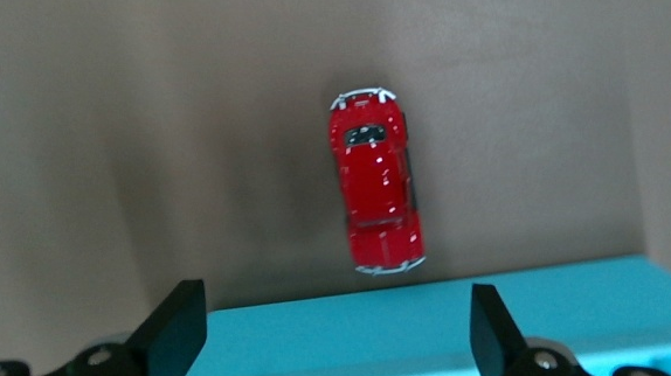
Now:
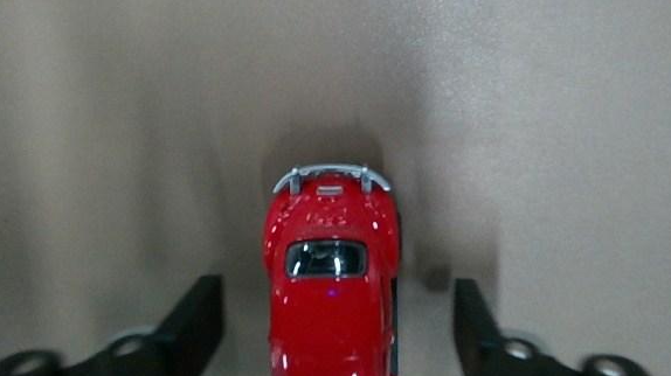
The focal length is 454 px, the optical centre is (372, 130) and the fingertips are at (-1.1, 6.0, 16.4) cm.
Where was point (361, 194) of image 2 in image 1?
[379, 103]
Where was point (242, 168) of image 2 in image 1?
[309, 96]
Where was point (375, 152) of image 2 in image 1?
[385, 79]
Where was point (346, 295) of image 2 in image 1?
[377, 151]
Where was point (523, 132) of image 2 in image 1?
[470, 56]
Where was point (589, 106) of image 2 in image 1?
[508, 34]
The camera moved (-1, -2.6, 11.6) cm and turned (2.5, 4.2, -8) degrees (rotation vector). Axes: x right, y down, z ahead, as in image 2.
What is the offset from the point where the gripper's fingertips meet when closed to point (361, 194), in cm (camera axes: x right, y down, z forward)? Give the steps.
Same point in image 1: (379, 103)
Lens distortion: small
Without the rotation = (379, 103) rotated by (-2.5, -4.2, 8) degrees = (348, 122)
Shift in y = 122 - 194 = -72 px
Pixels from centre = 122 - 130 = -8 px
Depth = (focal length × move down - pixels from centre × move ahead) / shift = (454 × (-2.6) - (-8) × 11.6) / (-72) = (-1180.4 - (-92.8)) / (-72) = -1087.6 / (-72) = 15.1 cm
Right of the camera = (x - centre x) × depth / focal length = (361 - 372) × 15.1 / 454 = -0.4 cm
Down from the camera = (y - centre y) × depth / focal length = (194 - 130) × 15.1 / 454 = 2.1 cm
From the fingertips = (right, down, depth) - fingertips = (-0.4, 2.1, 15.1) - (-1.1, 6.0, 16.4) = (0.7, -3.9, -1.3) cm
Between the fingers? no
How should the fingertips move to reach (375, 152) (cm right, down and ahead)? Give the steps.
Same point in image 1: (385, 79)
Lens distortion: small
Without the rotation = (385, 79) rotated by (-2.5, -4.2, 8) degrees = (357, 99)
Shift in y = 99 - 152 = -53 px
Pixels from centre = 99 - 130 = -31 px
Depth = (focal length × move down - pixels from centre × move ahead) / shift = (454 × (-2.6) - (-31) × 11.6) / (-53) = (-1180.4 - (-359.6)) / (-53) = -820.8 / (-53) = 15.5 cm
Right of the camera = (x - centre x) × depth / focal length = (375 - 372) × 15.5 / 454 = 0.1 cm
Down from the camera = (y - centre y) × depth / focal length = (152 - 130) × 15.5 / 454 = 0.8 cm
From the fingertips = (right, down, depth) - fingertips = (0.1, 0.8, 15.5) - (-1.1, 6.0, 16.4) = (1.2, -5.2, -0.9) cm
Between the fingers? no
